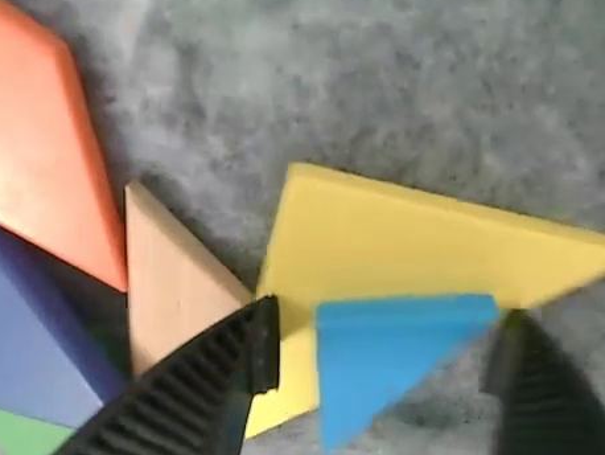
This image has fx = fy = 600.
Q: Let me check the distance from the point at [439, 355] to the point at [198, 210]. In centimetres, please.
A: About 5.7 cm.
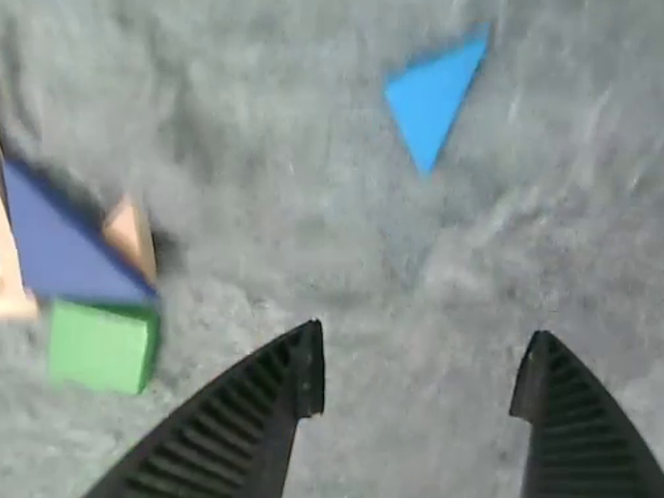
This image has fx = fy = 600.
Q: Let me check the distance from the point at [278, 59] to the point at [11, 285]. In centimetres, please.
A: About 12.6 cm.
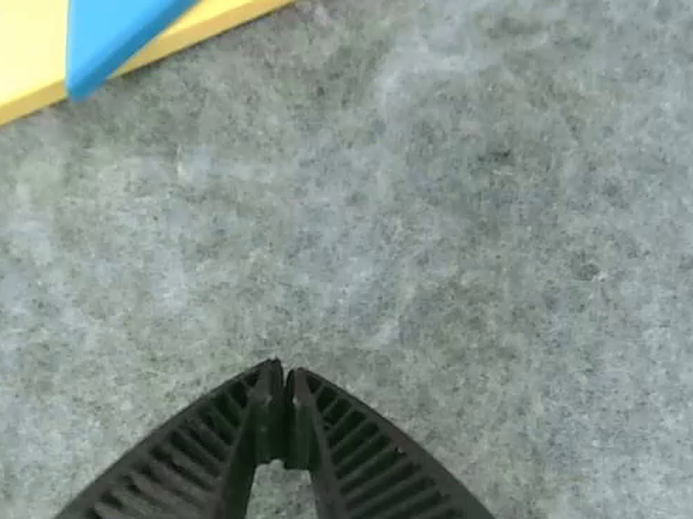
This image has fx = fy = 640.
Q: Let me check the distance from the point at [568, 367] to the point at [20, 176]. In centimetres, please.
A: About 12.1 cm.
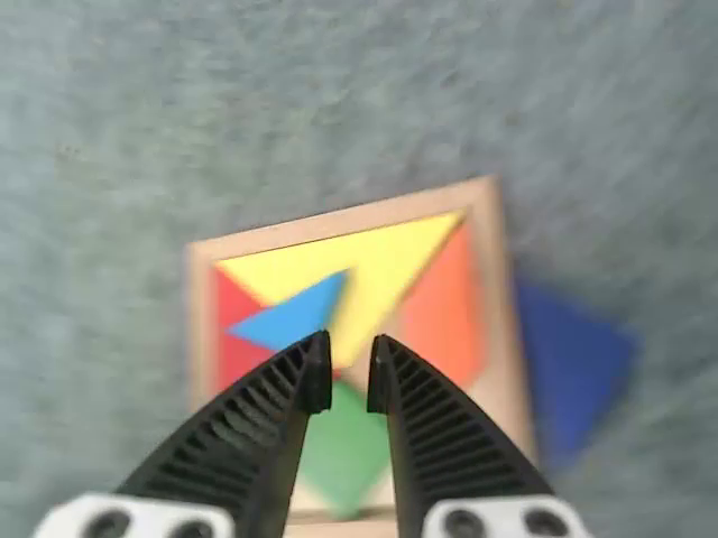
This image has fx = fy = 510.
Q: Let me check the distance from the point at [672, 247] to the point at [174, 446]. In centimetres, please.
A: About 16.4 cm.
